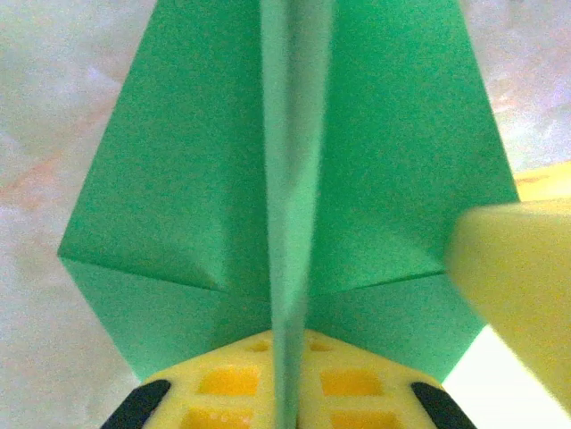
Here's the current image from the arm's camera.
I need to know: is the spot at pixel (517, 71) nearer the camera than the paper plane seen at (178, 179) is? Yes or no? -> No
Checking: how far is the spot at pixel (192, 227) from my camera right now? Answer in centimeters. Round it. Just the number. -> 8
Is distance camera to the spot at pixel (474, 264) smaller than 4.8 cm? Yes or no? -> No
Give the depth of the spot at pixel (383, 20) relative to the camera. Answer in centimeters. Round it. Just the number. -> 8
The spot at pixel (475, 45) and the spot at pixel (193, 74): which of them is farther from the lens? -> spot at pixel (475, 45)
